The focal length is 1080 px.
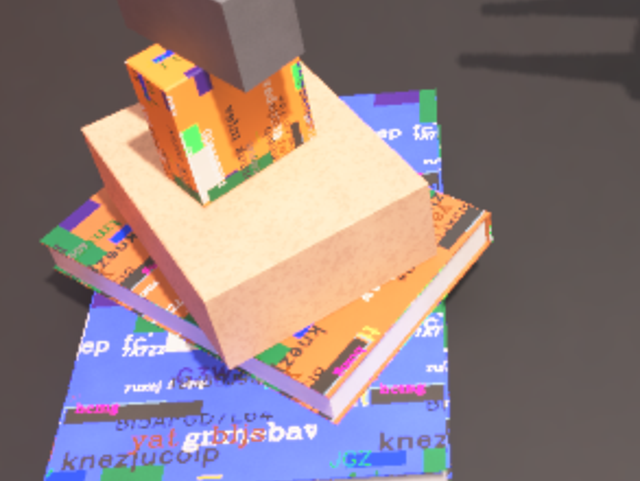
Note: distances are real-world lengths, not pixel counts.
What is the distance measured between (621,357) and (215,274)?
0.618ft

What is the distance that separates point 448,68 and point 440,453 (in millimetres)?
288

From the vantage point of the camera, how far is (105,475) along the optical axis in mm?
451

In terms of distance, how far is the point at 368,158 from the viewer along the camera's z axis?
1.517 ft

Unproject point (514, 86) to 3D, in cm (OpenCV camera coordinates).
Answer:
(11.4, -9.0, 62.4)

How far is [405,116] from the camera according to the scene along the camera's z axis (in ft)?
1.898

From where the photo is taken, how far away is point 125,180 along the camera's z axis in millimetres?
478

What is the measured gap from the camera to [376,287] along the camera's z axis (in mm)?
469

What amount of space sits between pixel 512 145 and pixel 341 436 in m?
0.220

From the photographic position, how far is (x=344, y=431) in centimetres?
44.5

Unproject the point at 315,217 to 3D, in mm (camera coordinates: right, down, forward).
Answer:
(-1, -9, 443)

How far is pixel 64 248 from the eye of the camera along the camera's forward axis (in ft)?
1.708

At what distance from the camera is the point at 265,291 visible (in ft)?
1.427

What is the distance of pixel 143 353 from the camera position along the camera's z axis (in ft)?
1.618

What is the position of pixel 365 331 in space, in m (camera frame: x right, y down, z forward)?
(0.020, 0.038, 0.455)
